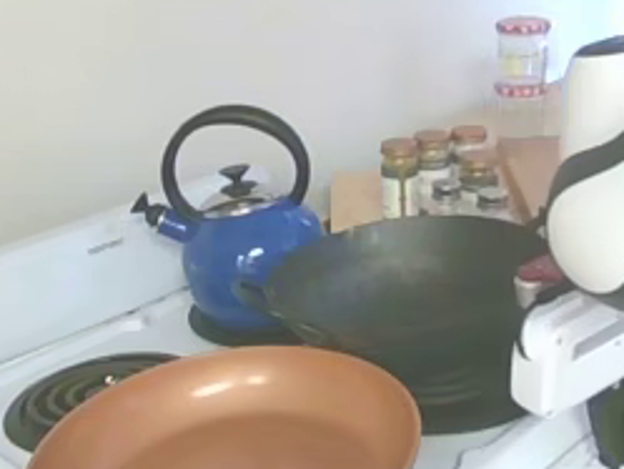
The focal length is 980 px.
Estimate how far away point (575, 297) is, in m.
0.699
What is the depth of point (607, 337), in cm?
71.6
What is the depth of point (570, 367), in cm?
69.7
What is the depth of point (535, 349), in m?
0.685
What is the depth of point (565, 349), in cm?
68.7
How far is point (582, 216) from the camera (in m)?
0.553
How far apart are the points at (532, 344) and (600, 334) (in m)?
0.059
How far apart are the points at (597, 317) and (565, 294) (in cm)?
3.1
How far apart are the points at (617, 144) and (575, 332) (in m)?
0.193
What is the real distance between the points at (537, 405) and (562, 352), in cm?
4.2
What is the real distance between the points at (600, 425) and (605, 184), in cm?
30.2
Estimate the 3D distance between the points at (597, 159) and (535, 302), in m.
0.158
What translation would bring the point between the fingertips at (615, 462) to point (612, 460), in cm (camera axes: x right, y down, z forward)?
-0.6, -0.5, -1.2
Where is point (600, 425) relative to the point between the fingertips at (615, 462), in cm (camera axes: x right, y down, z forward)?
-1.9, -3.5, -2.3
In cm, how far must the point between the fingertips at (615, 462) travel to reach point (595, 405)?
6.6
